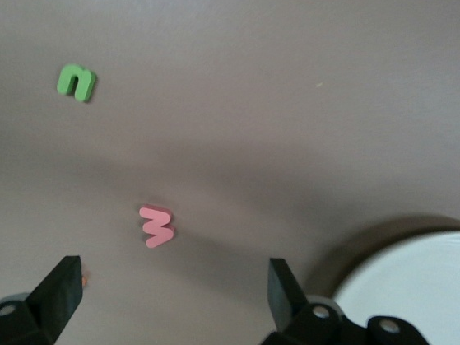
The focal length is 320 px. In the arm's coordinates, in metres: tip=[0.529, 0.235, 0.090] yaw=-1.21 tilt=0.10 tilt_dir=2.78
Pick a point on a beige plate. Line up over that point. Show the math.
Beige plate: pixel (406, 285)
Spot straight below the gripper: (192, 199)
Error right in the image ≈ 0.176 m
Error up in the image ≈ -0.072 m
Image right, in the arm's axes = (cos(yaw), sin(yaw)) = (cos(-1.21), sin(-1.21)) = (0.353, -0.936)
Image up, in the arm's axes = (-sin(yaw), cos(yaw)) = (0.936, 0.353)
Move = error right * image right + error up * image up = 0.176 * (0.353, -0.936) + (-0.072) * (0.936, 0.353) = (-0.005, -0.190) m
New position = tip + move = (0.529, 0.235) + (-0.005, -0.190) = (0.524, 0.045) m
Length of the move = sqrt((-0.005)^2 + (-0.190)^2) = 0.190 m
Lined up to begin with (within 0.02 m)? 0.190 >= 0.02, so no
